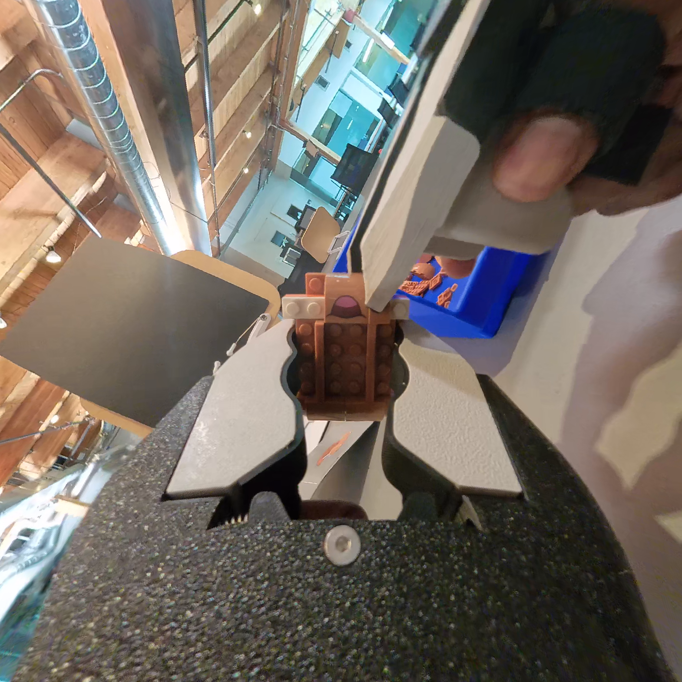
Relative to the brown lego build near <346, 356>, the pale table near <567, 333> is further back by 0.060 metres.
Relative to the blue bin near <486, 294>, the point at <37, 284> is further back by 3.348 metres.
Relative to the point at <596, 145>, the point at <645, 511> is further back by 0.037 metres.
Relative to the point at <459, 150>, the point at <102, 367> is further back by 0.451 metres.
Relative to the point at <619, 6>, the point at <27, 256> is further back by 2.723 metres.
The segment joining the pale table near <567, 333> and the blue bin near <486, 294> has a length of 0.053 metres.
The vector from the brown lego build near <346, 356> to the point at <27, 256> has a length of 3.995 metres.
